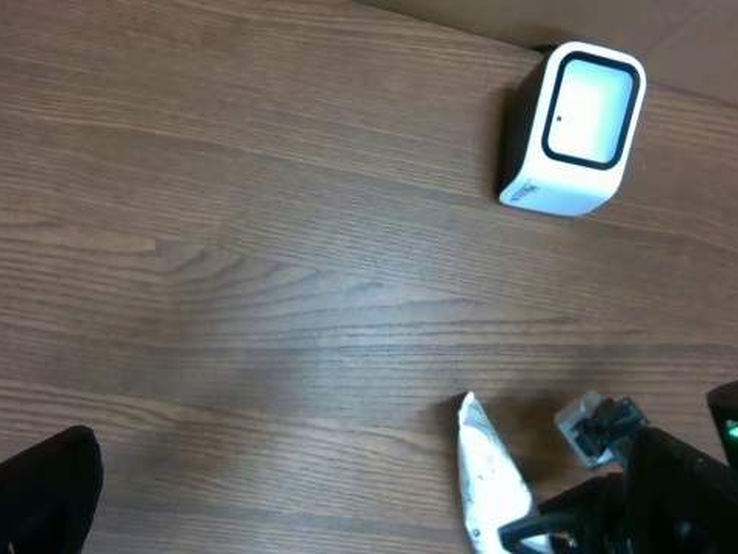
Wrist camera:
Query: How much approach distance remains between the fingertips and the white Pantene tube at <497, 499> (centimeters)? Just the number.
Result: 20.4
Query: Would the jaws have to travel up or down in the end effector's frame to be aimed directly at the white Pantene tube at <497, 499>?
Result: down
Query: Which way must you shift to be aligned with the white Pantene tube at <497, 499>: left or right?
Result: right
